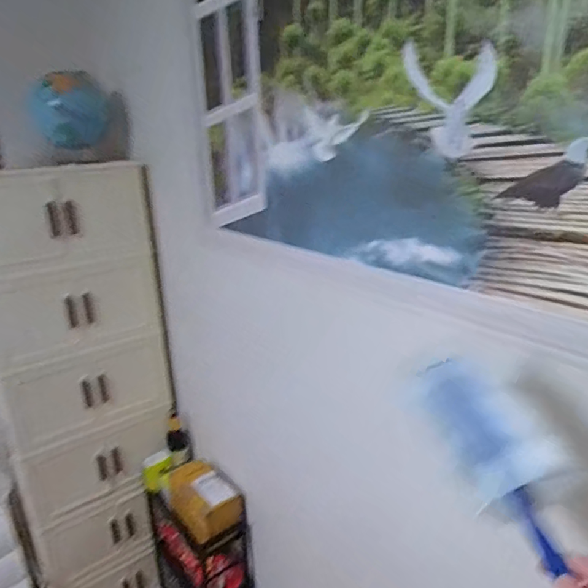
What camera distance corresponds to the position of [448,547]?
1229 millimetres

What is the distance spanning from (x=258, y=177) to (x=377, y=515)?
984mm

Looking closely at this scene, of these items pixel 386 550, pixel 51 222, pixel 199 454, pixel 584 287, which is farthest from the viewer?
pixel 199 454

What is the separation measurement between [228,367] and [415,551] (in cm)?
73.0

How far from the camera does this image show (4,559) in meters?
1.302

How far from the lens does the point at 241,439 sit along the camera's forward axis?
4.838ft

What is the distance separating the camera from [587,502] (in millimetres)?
548

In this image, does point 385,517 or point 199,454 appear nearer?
point 385,517

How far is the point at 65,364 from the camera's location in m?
1.272

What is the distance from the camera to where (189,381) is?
1469 millimetres

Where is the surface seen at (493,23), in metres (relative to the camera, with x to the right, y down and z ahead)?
(0.213, -0.290, 0.509)

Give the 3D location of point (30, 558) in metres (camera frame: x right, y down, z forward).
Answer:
(-0.743, 0.747, 1.342)

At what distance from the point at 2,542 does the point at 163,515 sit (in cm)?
43.3

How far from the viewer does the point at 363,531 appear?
4.338 feet

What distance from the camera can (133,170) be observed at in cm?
126.7

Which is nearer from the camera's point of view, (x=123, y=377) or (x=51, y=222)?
(x=51, y=222)

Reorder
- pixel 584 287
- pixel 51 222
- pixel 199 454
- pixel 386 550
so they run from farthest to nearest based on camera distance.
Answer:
pixel 199 454 → pixel 386 550 → pixel 51 222 → pixel 584 287

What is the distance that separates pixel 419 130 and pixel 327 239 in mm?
281

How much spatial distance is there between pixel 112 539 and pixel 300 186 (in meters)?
1.226

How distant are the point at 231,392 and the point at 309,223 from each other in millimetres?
786

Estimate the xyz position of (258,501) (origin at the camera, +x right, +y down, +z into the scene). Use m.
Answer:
(-0.106, 0.620, 1.422)

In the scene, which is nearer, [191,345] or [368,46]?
[368,46]

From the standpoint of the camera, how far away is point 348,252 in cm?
78.9
